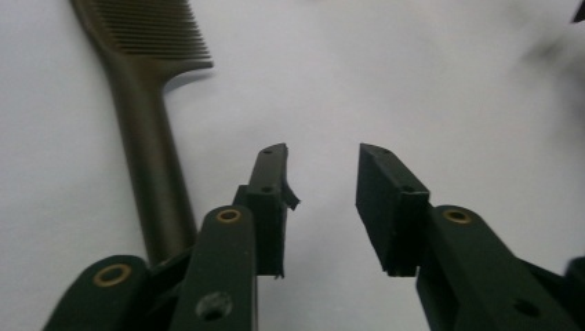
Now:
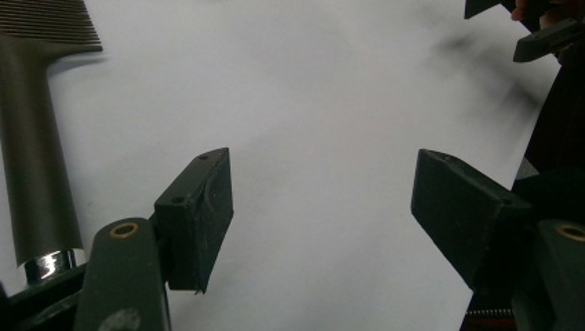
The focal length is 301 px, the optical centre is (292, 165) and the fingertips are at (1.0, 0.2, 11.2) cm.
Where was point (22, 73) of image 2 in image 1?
[141, 90]
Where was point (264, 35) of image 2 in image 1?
[362, 44]
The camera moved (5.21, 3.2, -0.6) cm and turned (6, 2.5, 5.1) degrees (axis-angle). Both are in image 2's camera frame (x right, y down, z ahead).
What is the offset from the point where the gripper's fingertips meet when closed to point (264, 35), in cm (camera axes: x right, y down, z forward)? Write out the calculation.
In image 1: (362, 44)
Lens distortion: small
Corrected for the turn = (362, 44) rotated by (-6, -2.5, -5.1) degrees = (337, 75)
Parallax in x = 337 − 264 = 73 px
Pixels from centre = 337 − 292 = 45 px
Depth = (focal length × move right − pixels from centre × move ahead) ÷ parallax = (301 × 5.21 − 45 × (-0.6)) ÷ 73 = (1568.21 − (-27)) ÷ 73 = 1595.21 ÷ 73 = 21.9 cm
Right of the camera ≈ -2.1 cm
Down from the camera ≈ -9.6 cm
Offset = (right, down, depth) − fingertips = (-2.1, -9.6, 21.9) − (1.0, 0.2, 11.2) = (-3.1, -9.8, 10.7) cm
Would the fingertips close on that exact spot? no
